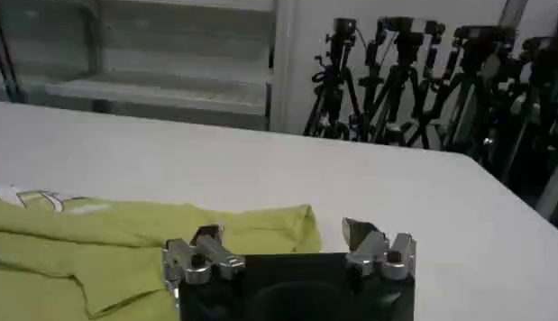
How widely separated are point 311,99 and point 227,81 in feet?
1.501

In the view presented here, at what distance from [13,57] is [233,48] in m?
0.834

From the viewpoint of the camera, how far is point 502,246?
0.377 metres

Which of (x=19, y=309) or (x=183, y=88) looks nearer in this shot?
(x=19, y=309)

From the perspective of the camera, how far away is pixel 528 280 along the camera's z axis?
324 mm

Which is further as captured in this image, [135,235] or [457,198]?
[457,198]

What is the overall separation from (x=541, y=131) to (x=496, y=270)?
1.109 meters

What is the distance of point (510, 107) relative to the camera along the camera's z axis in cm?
122.2

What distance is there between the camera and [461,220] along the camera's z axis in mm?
424

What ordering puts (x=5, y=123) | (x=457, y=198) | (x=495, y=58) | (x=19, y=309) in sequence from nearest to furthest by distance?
1. (x=19, y=309)
2. (x=457, y=198)
3. (x=5, y=123)
4. (x=495, y=58)

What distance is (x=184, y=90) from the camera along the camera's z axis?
4.183 ft

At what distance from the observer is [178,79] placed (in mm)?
1424

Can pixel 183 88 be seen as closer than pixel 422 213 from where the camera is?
No

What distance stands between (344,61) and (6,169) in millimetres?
961

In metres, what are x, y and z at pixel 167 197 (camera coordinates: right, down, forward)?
(-0.157, 0.051, 0.417)

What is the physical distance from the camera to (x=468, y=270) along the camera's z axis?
0.332 meters

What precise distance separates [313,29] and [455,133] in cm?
84.0

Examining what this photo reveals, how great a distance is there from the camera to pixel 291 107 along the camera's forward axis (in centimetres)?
164.9

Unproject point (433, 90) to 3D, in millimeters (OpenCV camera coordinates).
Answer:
(694, -314, 1341)

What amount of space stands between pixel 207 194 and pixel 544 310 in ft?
1.328

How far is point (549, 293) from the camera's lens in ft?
1.017

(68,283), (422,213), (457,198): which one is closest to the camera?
(68,283)

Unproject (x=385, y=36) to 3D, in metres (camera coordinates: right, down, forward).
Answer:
(0.398, -0.463, 1.119)
